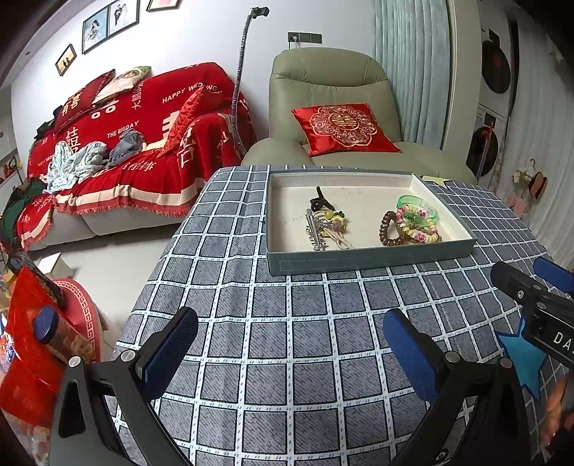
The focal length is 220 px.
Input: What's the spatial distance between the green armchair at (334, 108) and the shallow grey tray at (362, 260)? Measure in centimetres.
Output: Approximately 98.0 centimetres.
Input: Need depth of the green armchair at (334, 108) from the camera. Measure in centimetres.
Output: Approximately 91.7 centimetres.
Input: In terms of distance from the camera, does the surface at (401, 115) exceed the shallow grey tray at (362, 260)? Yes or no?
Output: Yes.
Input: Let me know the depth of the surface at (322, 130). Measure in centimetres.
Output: Approximately 85.2 centimetres.
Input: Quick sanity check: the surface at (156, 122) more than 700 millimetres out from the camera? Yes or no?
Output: Yes.
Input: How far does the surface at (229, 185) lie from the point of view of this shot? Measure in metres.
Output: Approximately 0.407 metres.
